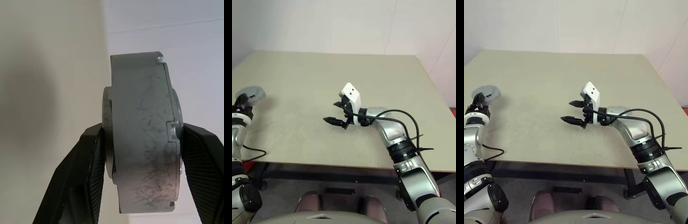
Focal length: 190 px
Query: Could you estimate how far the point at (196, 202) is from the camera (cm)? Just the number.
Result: 7.8
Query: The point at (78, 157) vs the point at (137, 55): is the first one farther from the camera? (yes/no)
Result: no
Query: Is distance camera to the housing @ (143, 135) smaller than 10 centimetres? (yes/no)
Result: yes
